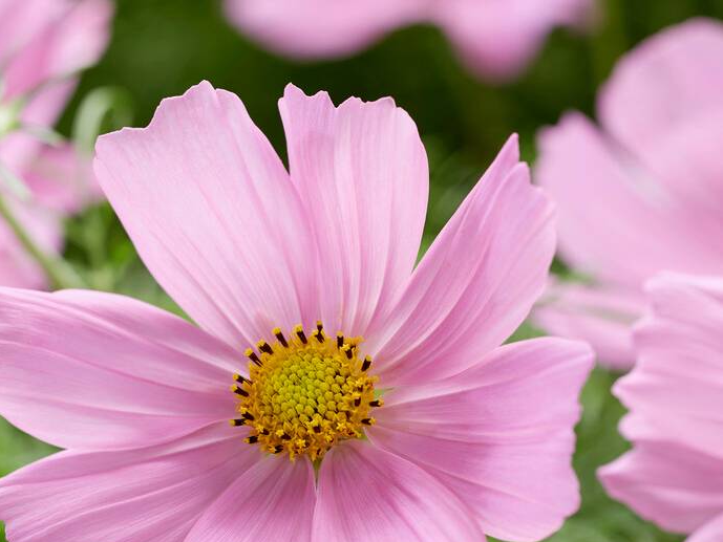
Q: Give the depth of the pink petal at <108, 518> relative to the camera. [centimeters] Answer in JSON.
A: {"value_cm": 22.7}
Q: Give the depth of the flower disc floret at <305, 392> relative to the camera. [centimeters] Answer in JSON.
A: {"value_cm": 24.4}
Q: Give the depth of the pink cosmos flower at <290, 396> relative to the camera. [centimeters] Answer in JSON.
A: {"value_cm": 24.4}
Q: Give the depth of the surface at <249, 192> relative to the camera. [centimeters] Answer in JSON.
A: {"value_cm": 22.7}
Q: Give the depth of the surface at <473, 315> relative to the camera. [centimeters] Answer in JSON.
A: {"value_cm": 22.3}
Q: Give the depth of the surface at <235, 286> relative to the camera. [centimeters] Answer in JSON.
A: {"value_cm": 23.6}
